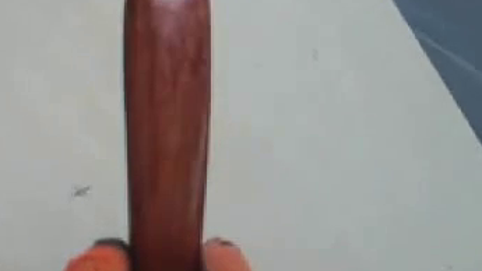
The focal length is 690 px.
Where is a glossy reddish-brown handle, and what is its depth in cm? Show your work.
Pixel: (166, 3)
Edges: (129, 205), (203, 205)
Size in pixels = 203 − 129 = 74 px
True size ≈ 1.1 cm
Depth = focal length × true size / size in pixels = 690 × 1.1 / 74 = 10.3 cm
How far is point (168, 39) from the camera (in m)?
0.099
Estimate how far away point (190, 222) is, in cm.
10.6
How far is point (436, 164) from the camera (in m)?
0.383
